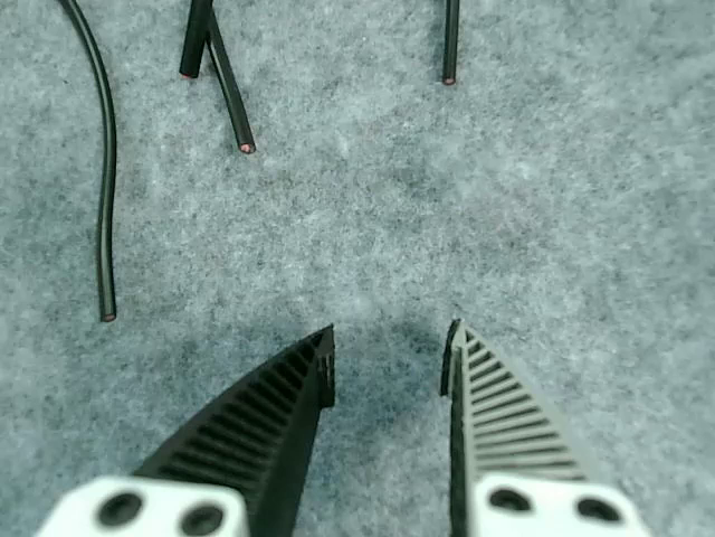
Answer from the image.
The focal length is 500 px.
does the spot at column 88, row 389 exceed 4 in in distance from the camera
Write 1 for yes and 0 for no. 1
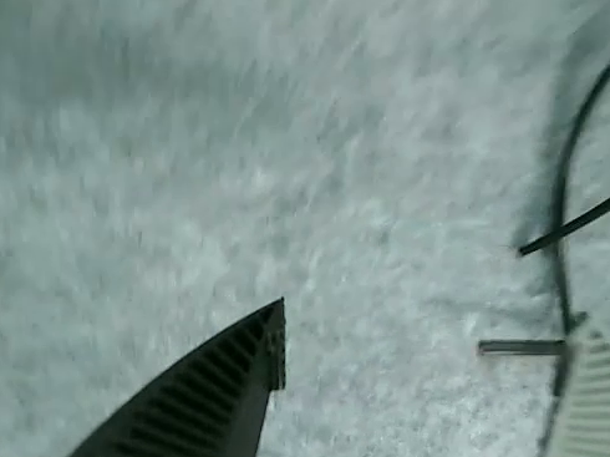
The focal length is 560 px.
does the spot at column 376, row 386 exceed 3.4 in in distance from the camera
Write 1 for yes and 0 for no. 1
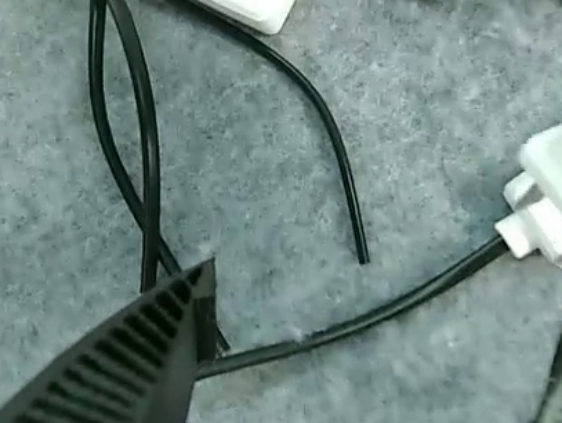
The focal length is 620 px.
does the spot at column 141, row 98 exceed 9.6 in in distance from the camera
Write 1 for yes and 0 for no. 0
